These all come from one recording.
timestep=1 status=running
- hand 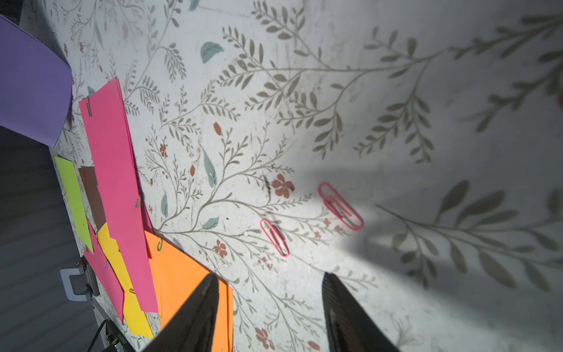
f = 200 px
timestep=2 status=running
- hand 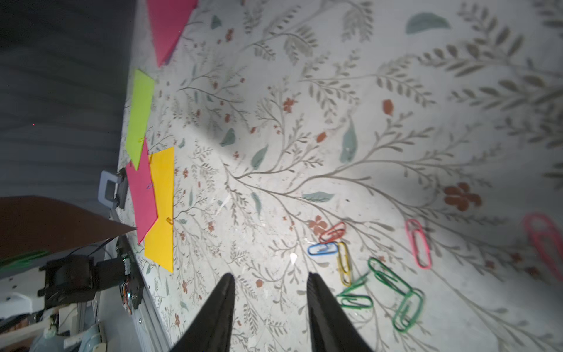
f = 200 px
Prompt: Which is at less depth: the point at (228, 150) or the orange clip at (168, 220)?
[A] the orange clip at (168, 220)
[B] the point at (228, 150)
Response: B

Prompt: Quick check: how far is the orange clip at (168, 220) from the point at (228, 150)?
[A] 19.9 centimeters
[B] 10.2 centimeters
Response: A

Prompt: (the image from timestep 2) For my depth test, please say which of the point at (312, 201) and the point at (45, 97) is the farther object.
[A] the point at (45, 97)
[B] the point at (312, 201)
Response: A

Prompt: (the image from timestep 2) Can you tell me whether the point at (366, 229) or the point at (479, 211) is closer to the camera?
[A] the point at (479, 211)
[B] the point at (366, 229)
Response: A

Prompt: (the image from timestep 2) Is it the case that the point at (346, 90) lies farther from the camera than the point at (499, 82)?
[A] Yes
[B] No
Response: A

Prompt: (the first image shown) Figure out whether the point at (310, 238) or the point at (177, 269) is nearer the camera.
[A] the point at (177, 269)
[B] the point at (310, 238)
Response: B

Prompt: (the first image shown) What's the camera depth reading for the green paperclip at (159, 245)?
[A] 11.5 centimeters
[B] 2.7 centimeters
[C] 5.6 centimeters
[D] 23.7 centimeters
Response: D

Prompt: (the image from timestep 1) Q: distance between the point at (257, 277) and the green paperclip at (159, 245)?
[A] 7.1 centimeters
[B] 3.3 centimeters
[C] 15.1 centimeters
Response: C

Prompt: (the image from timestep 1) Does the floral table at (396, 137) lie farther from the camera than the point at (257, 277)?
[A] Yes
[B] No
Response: B

